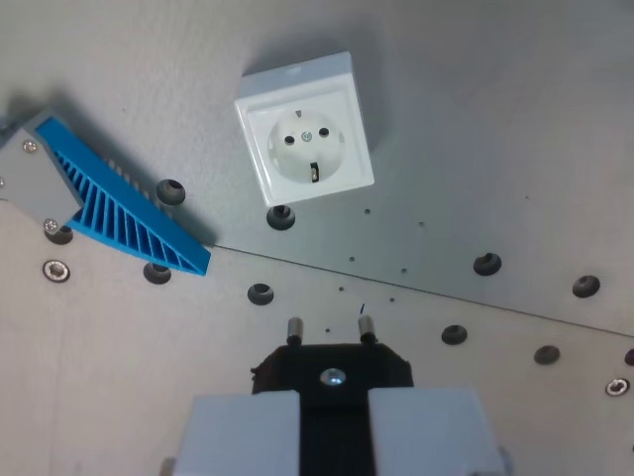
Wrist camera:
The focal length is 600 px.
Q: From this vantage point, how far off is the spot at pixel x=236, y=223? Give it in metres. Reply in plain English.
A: In this image, the depth of the spot at pixel x=236, y=223 is roughly 0.374 m.
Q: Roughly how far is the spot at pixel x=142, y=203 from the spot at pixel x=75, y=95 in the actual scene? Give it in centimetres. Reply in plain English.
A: In the real scene, the spot at pixel x=142, y=203 and the spot at pixel x=75, y=95 are separated by 6.9 cm, point to point.
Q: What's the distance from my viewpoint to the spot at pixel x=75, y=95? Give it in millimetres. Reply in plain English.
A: From the viewpoint of this photo, the spot at pixel x=75, y=95 is 337 mm away.
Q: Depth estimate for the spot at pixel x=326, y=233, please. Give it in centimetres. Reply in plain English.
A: In camera coordinates, the spot at pixel x=326, y=233 has a depth of 37.8 cm.
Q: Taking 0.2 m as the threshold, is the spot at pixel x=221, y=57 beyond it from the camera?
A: Yep
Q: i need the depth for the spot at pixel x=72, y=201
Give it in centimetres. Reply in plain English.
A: The distance from the camera to the spot at pixel x=72, y=201 is 32.5 cm.
